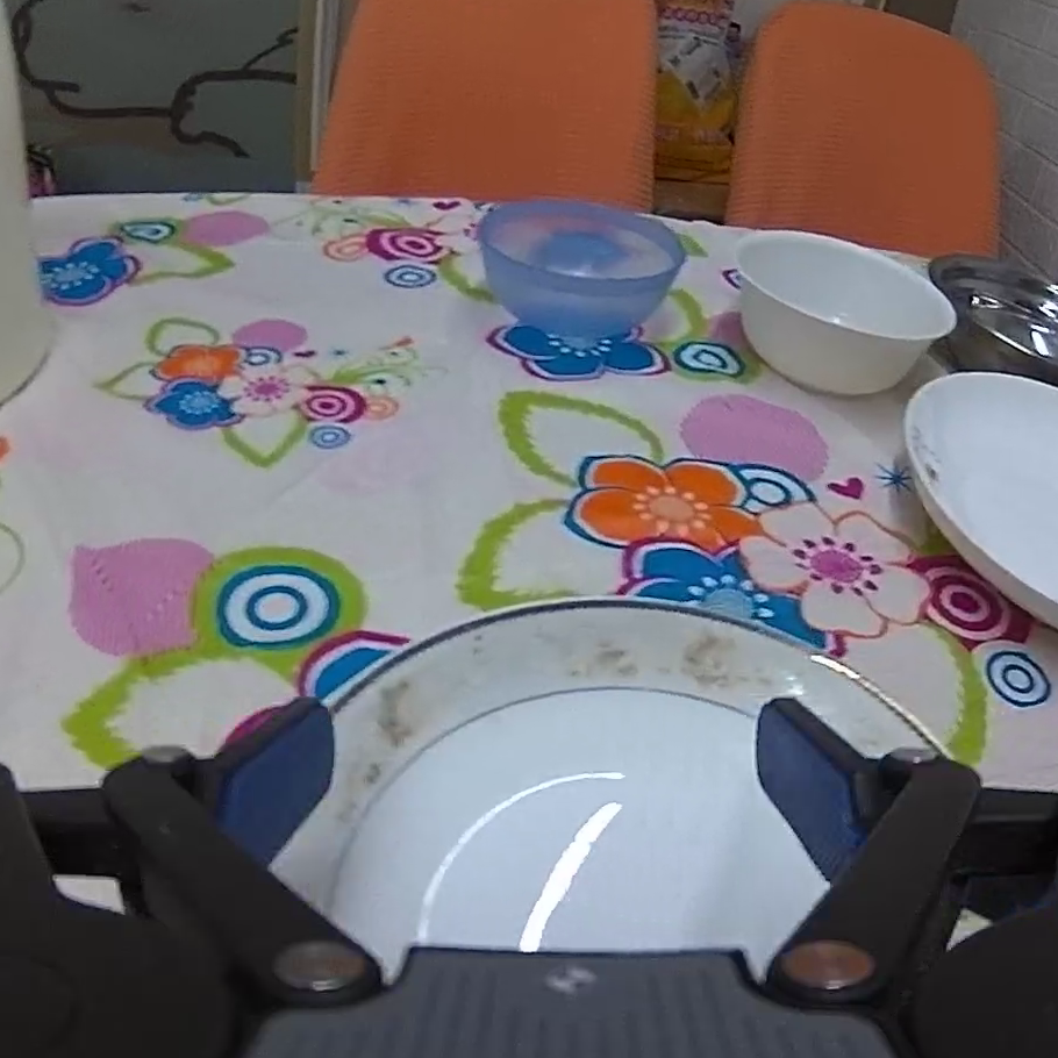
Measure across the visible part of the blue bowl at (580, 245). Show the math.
Physical size ≈ 8.8 cm
Edges: (483, 254), (670, 286)
Size in the image = sqrt((670 - 483)^2 + (286 - 254)^2) = 190 px
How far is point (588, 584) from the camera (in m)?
0.29
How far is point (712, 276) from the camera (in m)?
0.52
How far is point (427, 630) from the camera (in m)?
0.27
